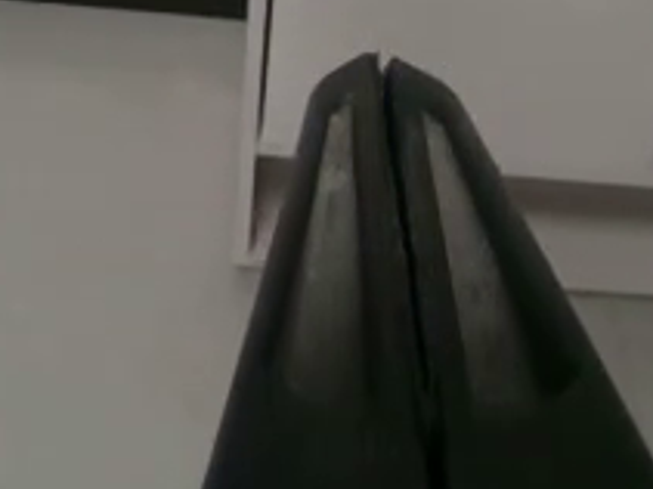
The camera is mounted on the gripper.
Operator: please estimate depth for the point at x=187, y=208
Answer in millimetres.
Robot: 549 mm
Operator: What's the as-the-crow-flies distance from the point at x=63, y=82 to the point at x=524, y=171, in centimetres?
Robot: 28 cm
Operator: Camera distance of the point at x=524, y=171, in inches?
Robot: 18 in
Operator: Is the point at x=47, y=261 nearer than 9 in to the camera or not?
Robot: nope
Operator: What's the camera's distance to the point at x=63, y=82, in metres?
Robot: 0.58 m
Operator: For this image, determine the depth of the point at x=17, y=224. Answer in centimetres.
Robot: 53 cm
